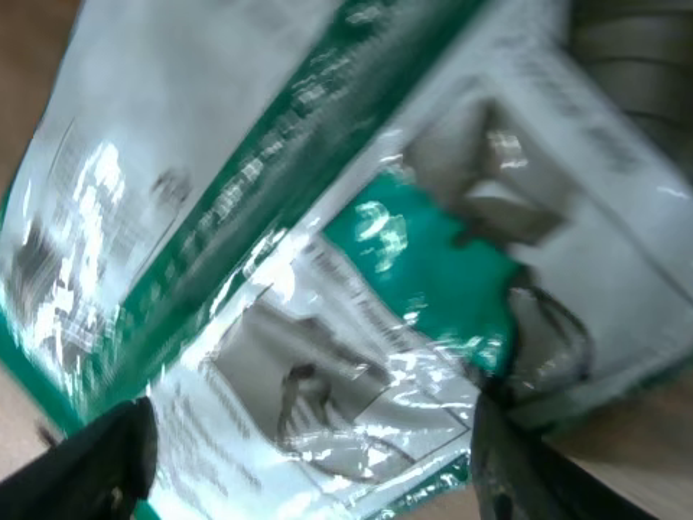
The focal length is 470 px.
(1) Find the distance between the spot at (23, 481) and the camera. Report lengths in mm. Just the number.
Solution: 59
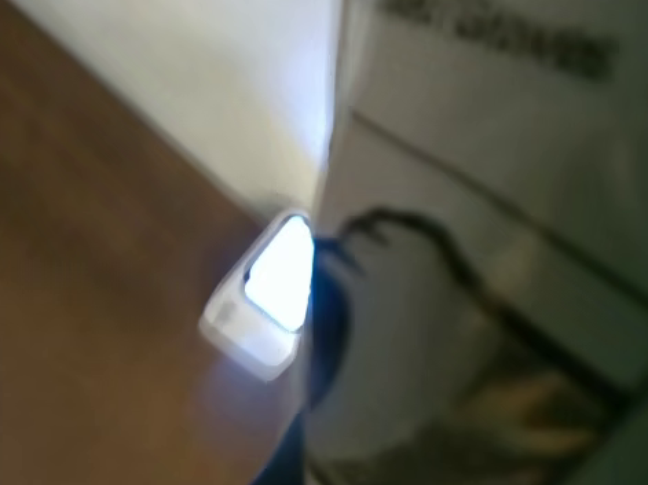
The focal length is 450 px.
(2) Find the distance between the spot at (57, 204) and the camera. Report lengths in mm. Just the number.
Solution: 439
